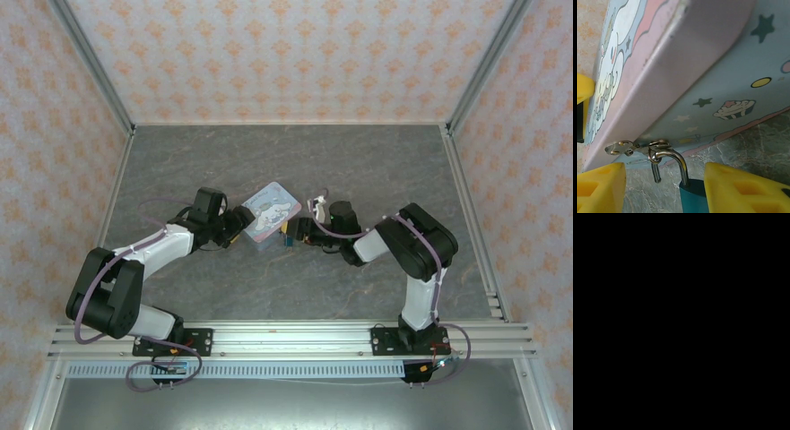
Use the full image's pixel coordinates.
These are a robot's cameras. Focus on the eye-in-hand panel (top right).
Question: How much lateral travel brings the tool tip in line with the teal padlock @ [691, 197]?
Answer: 14 millimeters right

